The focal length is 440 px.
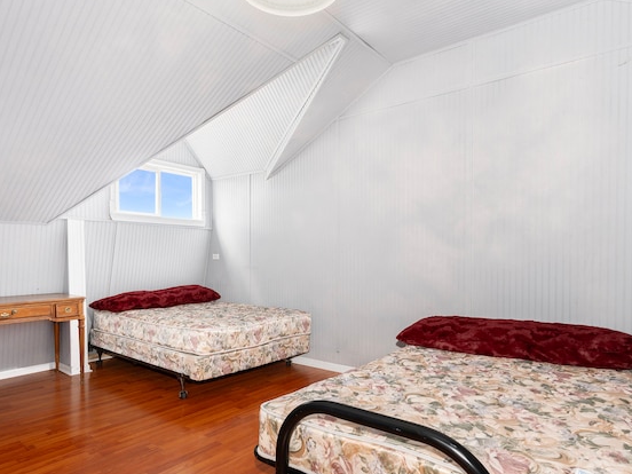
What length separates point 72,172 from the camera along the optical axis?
3672mm

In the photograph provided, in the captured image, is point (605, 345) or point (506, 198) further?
point (506, 198)

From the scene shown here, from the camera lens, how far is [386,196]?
13.4ft

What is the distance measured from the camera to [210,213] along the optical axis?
5679 mm

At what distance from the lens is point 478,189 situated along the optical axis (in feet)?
11.7

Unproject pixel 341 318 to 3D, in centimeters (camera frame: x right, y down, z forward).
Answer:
(25, 80, 436)

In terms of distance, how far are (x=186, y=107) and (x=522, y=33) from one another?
2.66m

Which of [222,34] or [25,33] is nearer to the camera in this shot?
[25,33]

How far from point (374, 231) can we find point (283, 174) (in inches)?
52.6

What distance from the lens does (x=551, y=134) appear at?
327 centimetres

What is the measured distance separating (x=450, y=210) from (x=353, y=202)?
3.20ft

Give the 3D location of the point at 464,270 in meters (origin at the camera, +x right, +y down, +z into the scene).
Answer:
(1.20, 0.27, 3.63)

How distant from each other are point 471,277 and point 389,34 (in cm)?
206

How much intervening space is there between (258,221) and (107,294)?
1821 millimetres

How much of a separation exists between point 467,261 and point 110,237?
142 inches

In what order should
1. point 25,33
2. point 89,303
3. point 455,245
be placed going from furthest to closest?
point 89,303, point 455,245, point 25,33

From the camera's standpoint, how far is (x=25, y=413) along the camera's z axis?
10.5 ft

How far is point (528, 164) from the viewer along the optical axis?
11.0 feet

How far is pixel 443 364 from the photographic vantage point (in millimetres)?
2706

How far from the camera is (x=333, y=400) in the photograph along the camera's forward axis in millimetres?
2041

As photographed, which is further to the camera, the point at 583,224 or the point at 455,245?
the point at 455,245

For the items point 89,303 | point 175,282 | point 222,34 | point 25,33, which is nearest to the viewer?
point 25,33

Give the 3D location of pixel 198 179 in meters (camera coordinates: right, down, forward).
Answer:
(-1.50, -0.74, 5.62)
